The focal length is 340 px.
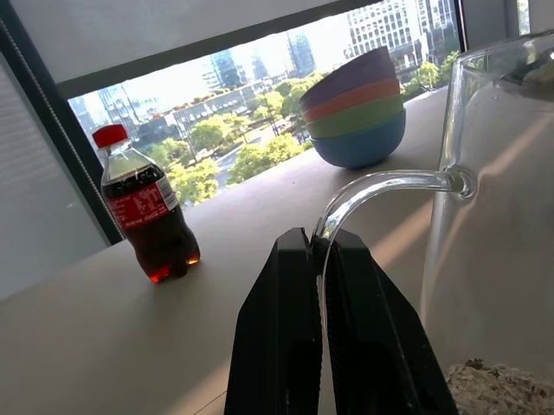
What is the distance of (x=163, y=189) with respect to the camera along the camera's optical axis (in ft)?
1.025

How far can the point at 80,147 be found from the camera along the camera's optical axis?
0.706m

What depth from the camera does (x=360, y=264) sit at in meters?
0.076

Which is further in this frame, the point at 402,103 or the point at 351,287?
the point at 402,103

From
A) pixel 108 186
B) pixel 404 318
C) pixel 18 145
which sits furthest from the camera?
pixel 18 145

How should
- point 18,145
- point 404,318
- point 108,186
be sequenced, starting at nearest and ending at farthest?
point 404,318, point 108,186, point 18,145

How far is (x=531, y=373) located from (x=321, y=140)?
0.343 m

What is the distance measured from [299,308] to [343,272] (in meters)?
0.014

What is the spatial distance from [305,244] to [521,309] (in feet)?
0.362

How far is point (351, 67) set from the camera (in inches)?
14.85

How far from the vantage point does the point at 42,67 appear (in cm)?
67.7

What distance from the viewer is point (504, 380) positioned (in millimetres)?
117

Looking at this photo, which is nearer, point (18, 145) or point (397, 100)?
point (397, 100)

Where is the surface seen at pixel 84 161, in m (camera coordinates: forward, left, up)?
(0.705, 0.411, 0.097)

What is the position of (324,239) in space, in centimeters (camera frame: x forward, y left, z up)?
(8.7, -1.1, -0.8)

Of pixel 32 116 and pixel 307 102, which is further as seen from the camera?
pixel 32 116

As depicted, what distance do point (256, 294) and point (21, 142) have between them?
0.724 metres

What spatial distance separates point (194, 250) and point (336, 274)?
0.920 feet

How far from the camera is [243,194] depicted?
49.7 cm

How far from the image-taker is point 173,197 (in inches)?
12.68

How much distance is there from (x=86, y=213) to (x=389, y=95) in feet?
1.964

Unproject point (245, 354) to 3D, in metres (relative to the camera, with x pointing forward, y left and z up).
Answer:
(0.061, 0.006, -0.026)

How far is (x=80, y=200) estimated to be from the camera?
67.1 centimetres
